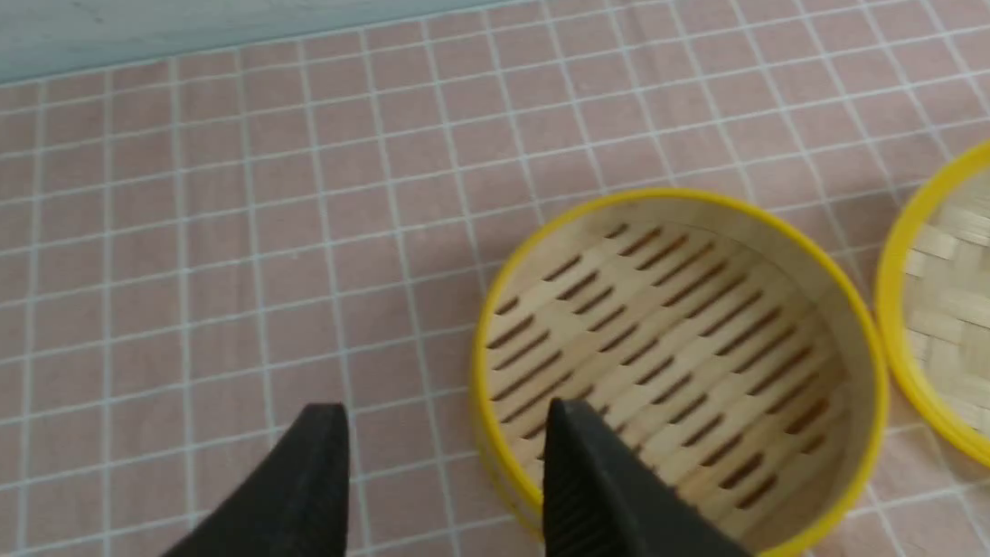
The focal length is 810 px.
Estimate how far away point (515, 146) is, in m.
0.582
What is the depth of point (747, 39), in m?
0.624
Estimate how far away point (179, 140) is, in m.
0.590
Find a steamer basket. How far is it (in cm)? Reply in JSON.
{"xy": [856, 321], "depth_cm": 46.6}
